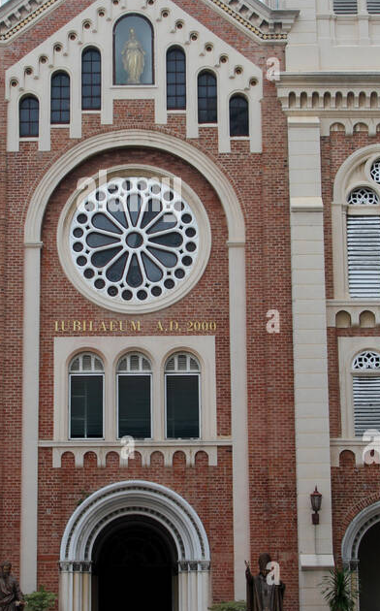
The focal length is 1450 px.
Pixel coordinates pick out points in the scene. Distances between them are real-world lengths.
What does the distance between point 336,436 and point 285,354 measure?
247 centimetres

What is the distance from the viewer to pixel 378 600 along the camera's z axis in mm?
38940

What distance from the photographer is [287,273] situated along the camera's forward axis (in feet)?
126

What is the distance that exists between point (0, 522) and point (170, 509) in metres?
4.31

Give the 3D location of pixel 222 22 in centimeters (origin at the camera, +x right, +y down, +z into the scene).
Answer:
(90, -782, 3983)

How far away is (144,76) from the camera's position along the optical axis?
130 ft

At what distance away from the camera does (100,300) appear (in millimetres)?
38184

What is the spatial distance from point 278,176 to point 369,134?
280 centimetres

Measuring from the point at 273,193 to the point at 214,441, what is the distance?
6.82 meters

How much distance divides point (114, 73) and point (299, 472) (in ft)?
39.0

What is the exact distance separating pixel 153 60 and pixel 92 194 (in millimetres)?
4086

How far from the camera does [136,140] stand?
128 feet

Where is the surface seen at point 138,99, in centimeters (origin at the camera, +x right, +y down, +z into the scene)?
(-141, -561, 3920)

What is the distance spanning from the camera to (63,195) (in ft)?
128

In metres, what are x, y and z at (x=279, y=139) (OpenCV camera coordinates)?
(2.43, -4.50, 39.13)

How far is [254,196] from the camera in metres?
38.8

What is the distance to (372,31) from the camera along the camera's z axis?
132ft

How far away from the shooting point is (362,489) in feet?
122
